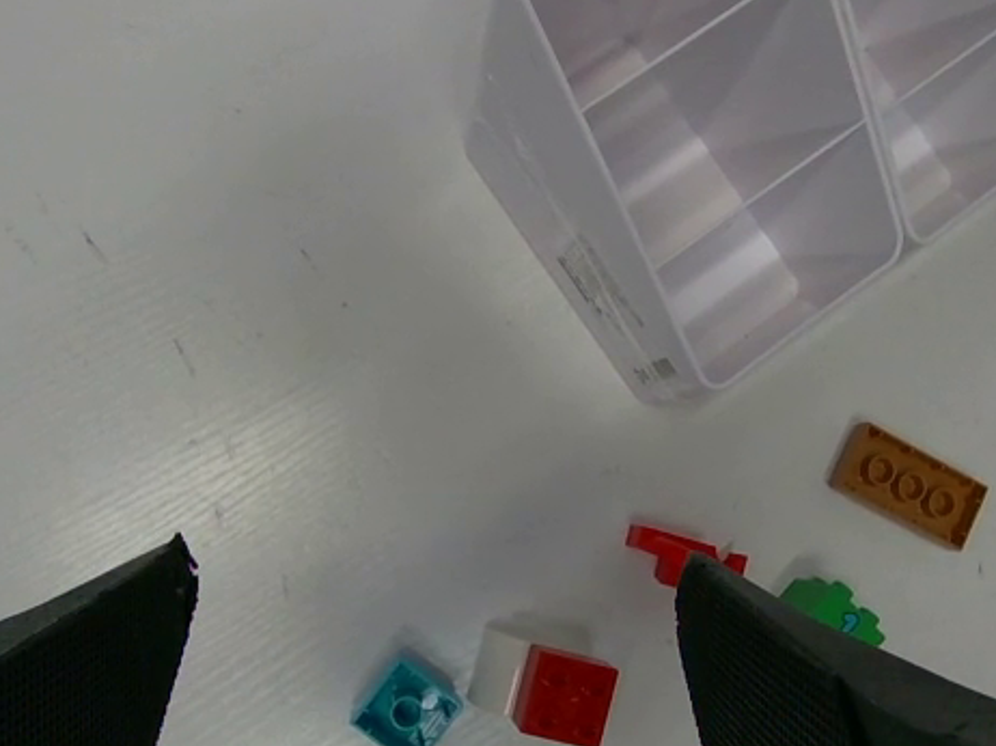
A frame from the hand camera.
Q1. To move the view from the red lego at [563, 701] over to the green lego at [818, 589], should the frame pan left or right?
A1. right

Q2. To keep the green lego at [818, 589] in view, which half of the photo should you cover, the right or left?
A2. left

